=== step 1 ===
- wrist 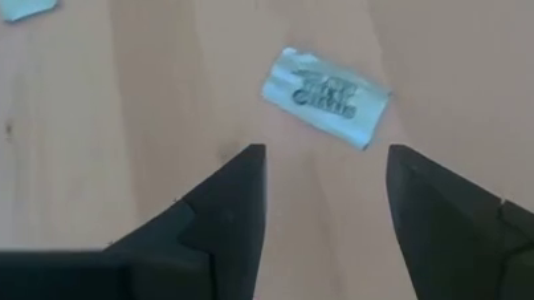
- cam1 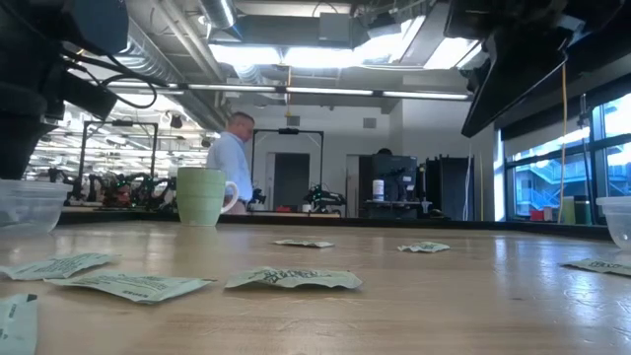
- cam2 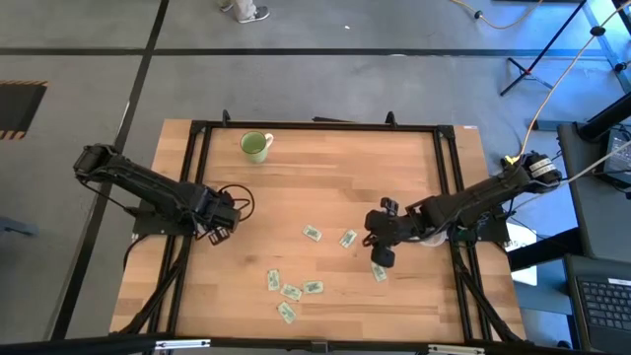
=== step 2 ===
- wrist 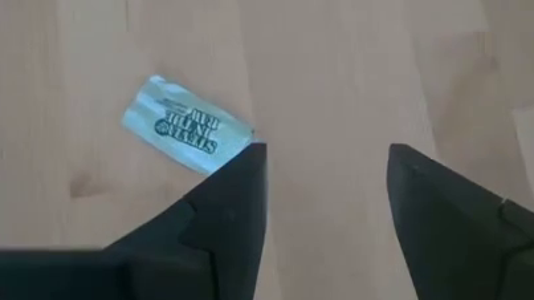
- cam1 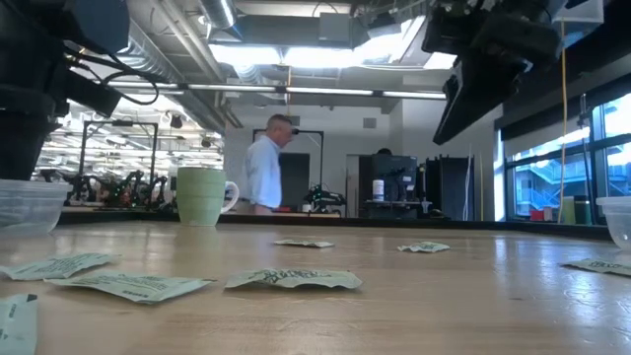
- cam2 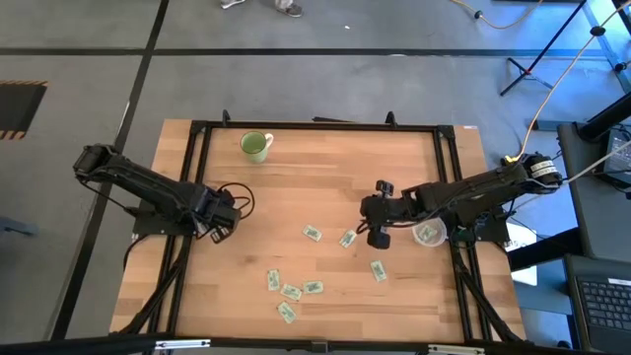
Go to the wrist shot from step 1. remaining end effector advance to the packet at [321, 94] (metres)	0.12
